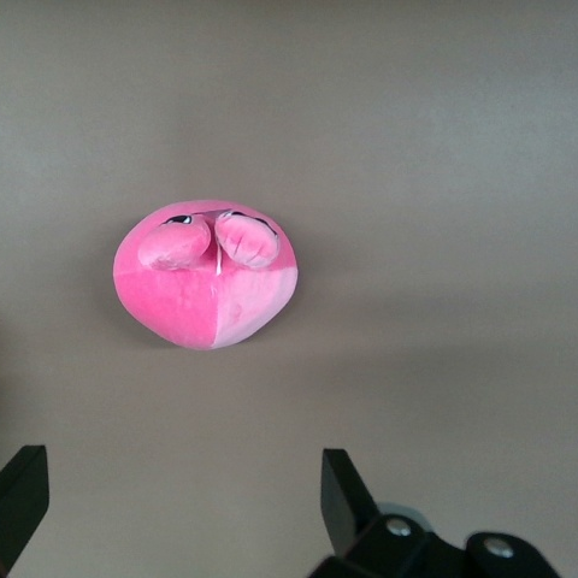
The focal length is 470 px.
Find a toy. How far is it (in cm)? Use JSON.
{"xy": [206, 271], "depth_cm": 39.6}
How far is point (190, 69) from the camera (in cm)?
51.1
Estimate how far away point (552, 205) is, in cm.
54.6
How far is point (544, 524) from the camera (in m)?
0.61
